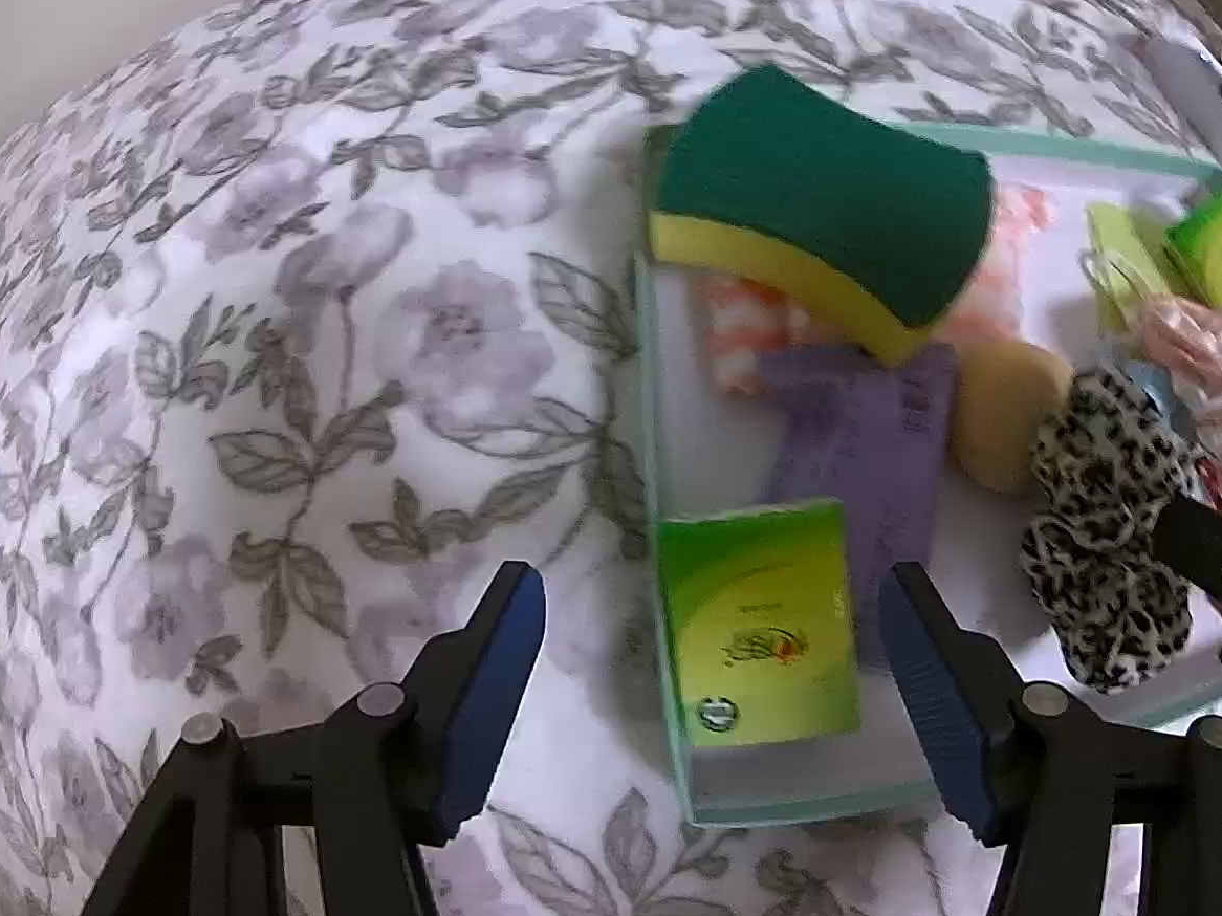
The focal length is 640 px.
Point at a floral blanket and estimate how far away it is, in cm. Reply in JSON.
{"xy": [269, 348], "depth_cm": 22.3}
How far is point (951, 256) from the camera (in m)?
0.17
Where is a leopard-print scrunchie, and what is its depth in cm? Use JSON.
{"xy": [1108, 462], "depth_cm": 15.1}
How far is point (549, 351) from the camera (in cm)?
22.2
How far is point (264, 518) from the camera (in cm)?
19.7
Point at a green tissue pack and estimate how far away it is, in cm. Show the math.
Location: (753, 585)
Edge pixels: (671, 637), (850, 615)
Apparent span = sqrt((850 - 671)^2 + (637 - 615)^2) = 180 px
True span: about 4.6 cm
Distance from the camera = focal length * true span / apparent span = 640 * 4.6 / 180 = 16.4 cm
